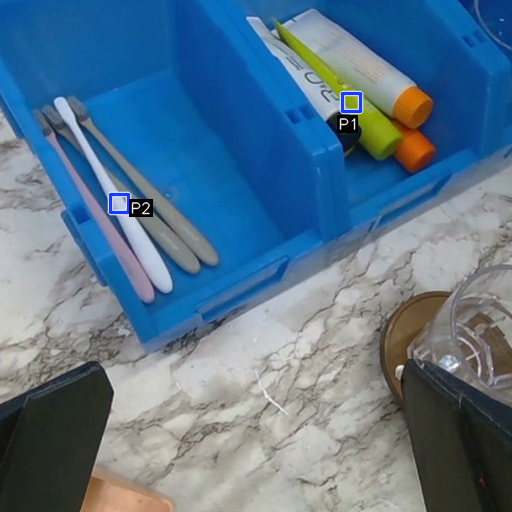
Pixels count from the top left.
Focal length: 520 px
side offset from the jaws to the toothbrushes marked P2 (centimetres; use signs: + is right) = -11.2
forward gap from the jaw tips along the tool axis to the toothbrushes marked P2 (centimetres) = 23.0
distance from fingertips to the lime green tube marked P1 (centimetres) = 33.1
